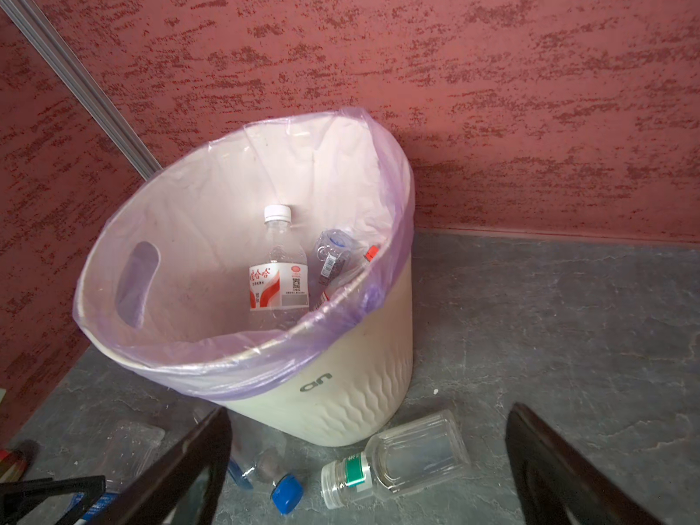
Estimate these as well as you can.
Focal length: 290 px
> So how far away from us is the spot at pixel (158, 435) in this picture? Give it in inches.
18.0 in
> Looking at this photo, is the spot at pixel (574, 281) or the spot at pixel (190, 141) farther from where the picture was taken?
The spot at pixel (190, 141)
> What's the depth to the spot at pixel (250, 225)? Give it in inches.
15.1 in
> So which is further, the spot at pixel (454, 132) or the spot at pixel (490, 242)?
The spot at pixel (490, 242)
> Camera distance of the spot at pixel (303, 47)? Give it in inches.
16.4 in
